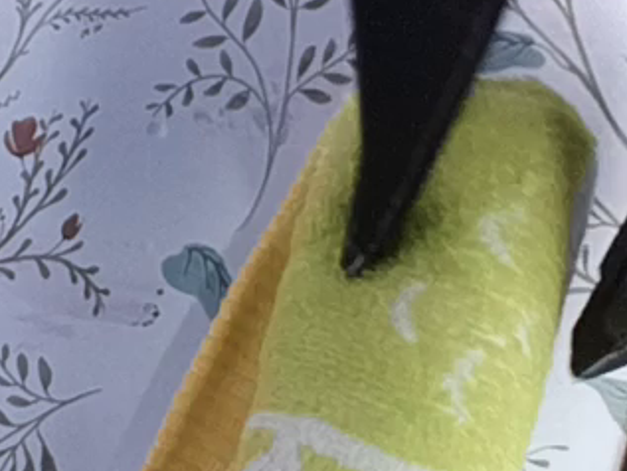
Operator: What depth does the camera see the spot at pixel (145, 466) at? Tell me briefly.
Robot: 14.2cm.
Operator: Give me the difference in range between the spot at pixel (618, 18) and the spot at pixel (467, 309), the first being farther. Tell me briefly.
Robot: Looks like 5.5cm.
Operator: The spot at pixel (133, 105) is how far from the camera? Tell me briefly.
Robot: Approximately 16.5cm.
Operator: Give me the range from the camera to the spot at pixel (483, 109). Tell me briefly.
Robot: Around 12.1cm.
Operator: What's the distance to the spot at pixel (111, 248) from the camera position? Tell me briefly.
Robot: 15.6cm.
Operator: Check whether the distance from the camera to the spot at pixel (18, 74) exceeds 8cm. Yes or no?
Robot: yes
Operator: How much distance lies between the spot at pixel (145, 466) and the spot at pixel (618, 18), point to point? Tell me briefly.
Robot: About 16.3cm, straight-line.
